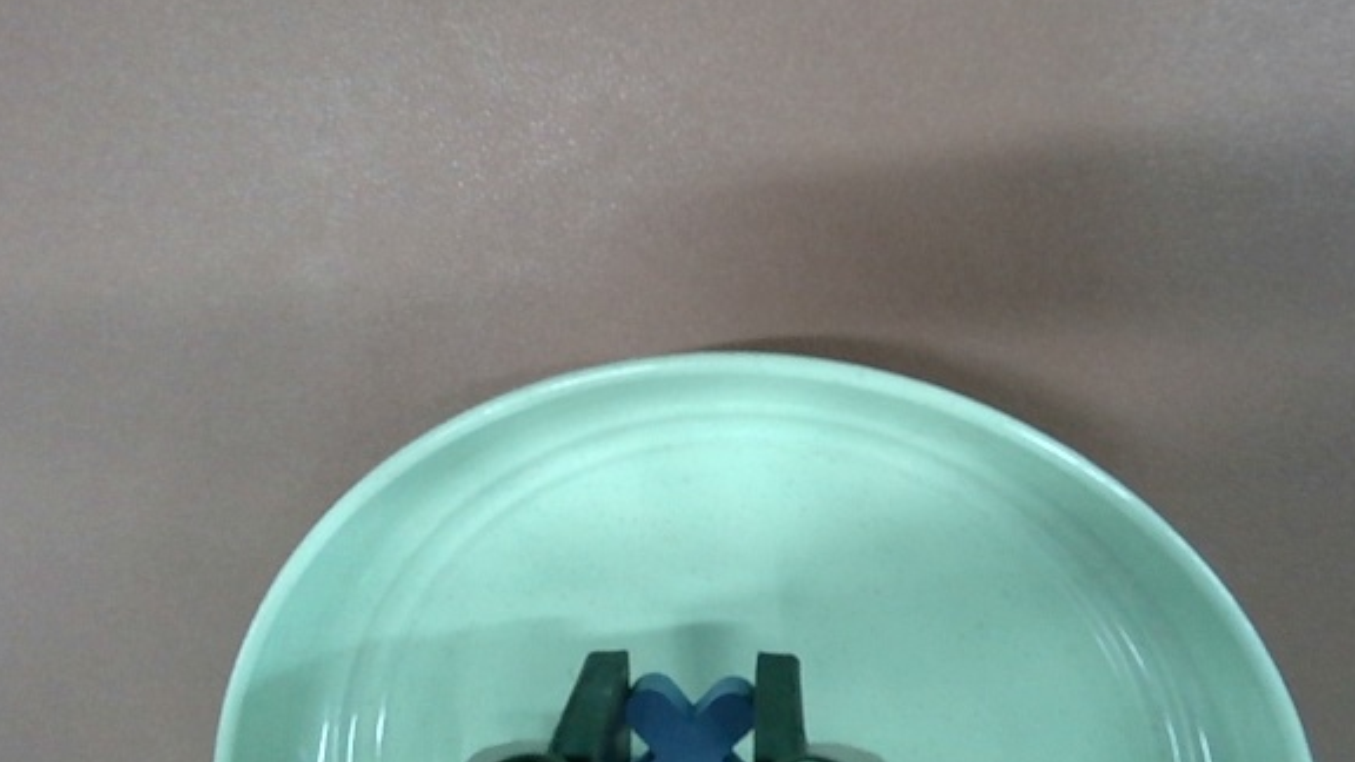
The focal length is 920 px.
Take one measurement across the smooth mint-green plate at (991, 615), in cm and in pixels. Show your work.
Actual size ≈ 16.6 cm
Edges: (283, 570), (1282, 681)
Apparent size = √((1282 − 283)² + (681 − 570)²) = 1005 px
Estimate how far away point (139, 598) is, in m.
0.193
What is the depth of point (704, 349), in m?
0.170
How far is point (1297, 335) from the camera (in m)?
0.160
